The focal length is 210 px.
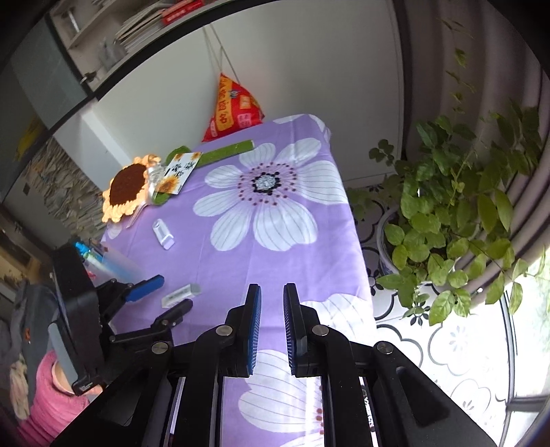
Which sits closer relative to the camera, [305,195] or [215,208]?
[305,195]

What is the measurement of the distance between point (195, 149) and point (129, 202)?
0.210 metres

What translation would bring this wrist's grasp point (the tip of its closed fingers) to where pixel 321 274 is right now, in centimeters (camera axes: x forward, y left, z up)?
(9.5, -5.2, -0.6)

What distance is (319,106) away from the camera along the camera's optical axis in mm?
596

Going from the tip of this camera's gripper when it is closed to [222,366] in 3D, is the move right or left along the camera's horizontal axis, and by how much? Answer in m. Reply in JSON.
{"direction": "left", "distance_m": 0.020}

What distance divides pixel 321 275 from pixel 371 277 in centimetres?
56.9

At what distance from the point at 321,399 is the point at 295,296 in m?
0.135

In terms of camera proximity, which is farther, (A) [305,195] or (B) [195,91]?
(B) [195,91]

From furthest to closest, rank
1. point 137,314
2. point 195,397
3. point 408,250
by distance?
point 408,250
point 137,314
point 195,397

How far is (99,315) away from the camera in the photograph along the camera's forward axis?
15.7 centimetres

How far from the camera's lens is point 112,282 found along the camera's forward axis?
20.7cm

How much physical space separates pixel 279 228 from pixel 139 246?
286 mm

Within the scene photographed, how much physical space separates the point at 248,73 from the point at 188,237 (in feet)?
1.713

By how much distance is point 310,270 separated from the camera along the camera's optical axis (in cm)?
23.1

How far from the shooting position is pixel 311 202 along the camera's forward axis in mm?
283

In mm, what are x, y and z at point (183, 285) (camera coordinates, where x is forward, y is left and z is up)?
(274, 126, -72)

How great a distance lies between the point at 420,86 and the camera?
0.443 meters

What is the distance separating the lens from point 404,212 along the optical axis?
1.106 ft

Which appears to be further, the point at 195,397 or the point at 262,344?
the point at 262,344

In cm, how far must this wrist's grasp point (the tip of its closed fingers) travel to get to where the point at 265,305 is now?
10.4

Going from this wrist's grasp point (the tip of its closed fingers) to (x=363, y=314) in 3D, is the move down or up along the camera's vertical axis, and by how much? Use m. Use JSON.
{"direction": "down", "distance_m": 0.042}

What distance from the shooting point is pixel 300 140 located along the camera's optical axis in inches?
14.51

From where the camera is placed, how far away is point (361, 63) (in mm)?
451

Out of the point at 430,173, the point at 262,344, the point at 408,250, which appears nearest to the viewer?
the point at 262,344

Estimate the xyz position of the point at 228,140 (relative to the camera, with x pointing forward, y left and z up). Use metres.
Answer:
(0.454, 0.105, 0.222)

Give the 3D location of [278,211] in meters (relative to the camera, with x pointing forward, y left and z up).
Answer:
(0.292, -0.008, 0.033)

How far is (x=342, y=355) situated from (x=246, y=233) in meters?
0.238
